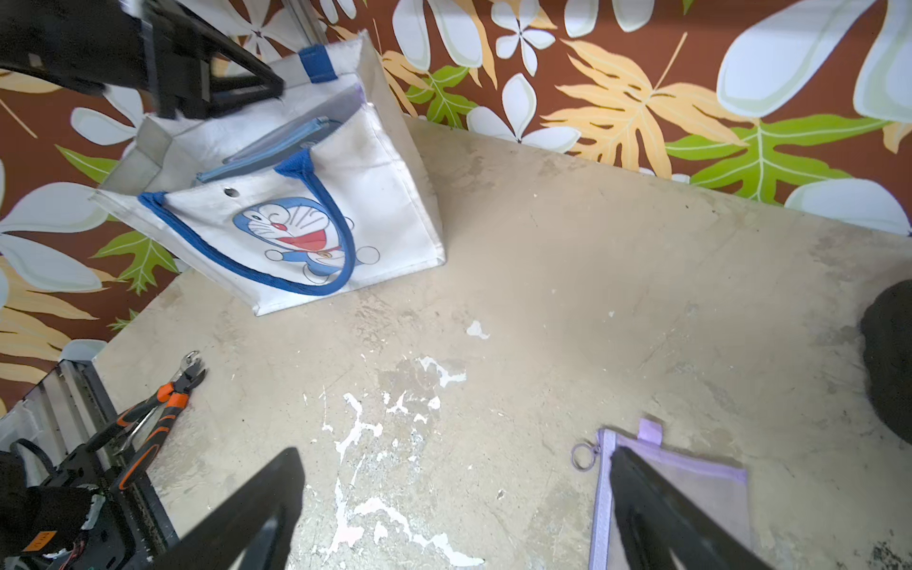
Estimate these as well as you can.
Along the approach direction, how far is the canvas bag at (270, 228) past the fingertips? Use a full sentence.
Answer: The remaining forward travel before the fingers are even with the canvas bag at (270, 228) is 303 millimetres.
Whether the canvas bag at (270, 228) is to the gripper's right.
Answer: No
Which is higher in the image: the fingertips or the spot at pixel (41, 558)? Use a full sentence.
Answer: The fingertips are higher in the image.
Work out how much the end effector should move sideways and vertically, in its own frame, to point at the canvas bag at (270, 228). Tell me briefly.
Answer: Shift 221 millimetres left and 27 millimetres down.
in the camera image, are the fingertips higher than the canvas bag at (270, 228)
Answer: No.
